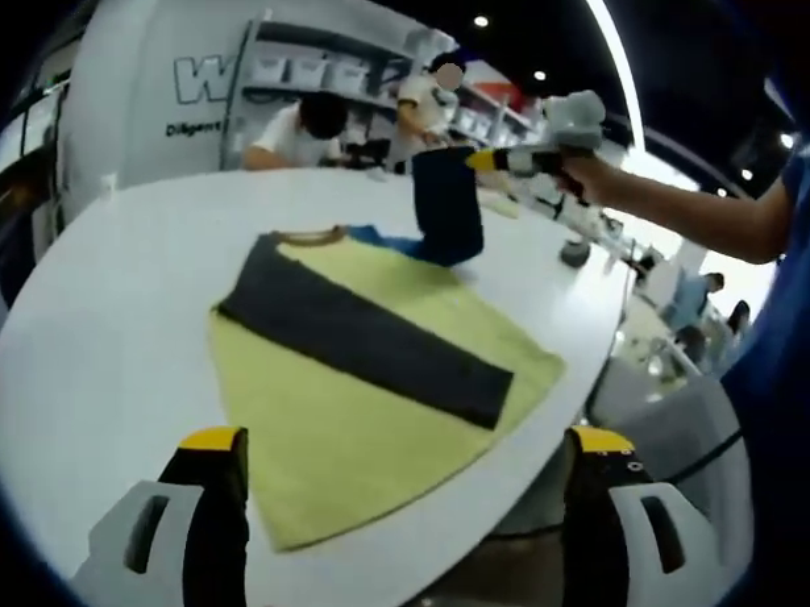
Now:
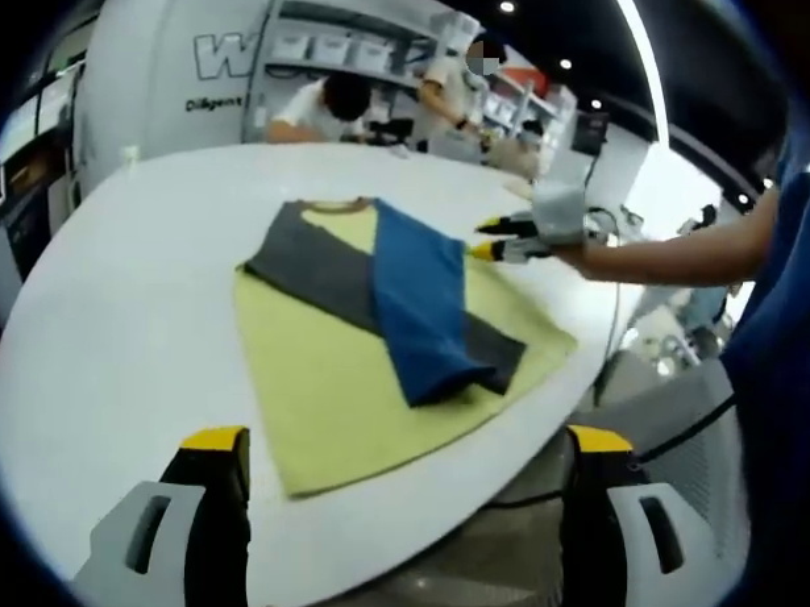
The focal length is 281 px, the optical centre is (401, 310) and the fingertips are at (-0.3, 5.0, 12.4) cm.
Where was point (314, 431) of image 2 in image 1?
[300, 480]
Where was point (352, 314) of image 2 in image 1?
[331, 355]
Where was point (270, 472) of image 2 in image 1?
[257, 523]
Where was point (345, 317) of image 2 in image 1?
[324, 360]
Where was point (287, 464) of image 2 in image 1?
[275, 513]
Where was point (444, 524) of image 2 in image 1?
[442, 563]
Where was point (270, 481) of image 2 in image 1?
[259, 532]
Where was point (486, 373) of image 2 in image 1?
[474, 408]
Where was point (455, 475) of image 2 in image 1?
[449, 515]
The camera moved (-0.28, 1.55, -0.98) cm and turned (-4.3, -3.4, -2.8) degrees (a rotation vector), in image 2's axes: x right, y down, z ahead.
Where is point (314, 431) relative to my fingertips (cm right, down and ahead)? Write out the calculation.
In image 1: (300, 480)
Lens distortion: too large to triangulate
Depth by eye ≈ 17.9 cm
Right of the camera ≈ -6.2 cm
Down from the camera ≈ 8.6 cm
From the fingertips = (right, down, depth) − fingertips = (-6.2, 8.6, 17.9) − (-0.3, 5.0, 12.4) = (-5.9, 3.6, 5.5) cm
Between the fingers? no
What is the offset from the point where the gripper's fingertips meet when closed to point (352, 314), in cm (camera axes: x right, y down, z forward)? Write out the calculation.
In image 1: (331, 355)
Lens distortion: too large to triangulate
Depth by eye ≈ 27.5 cm
Right of the camera = (x − centre x) × depth / focal length = (352 − 401) × 27.5 / 281 = -4.8 cm
Down from the camera = (y − centre y) × depth / focal length = (314 − 310) × 27.5 / 281 = 0.4 cm
From the fingertips = (right, down, depth) − fingertips = (-4.8, 0.4, 27.5) − (-0.3, 5.0, 12.4) = (-4.5, -4.6, 15.1) cm
Between the fingers? no
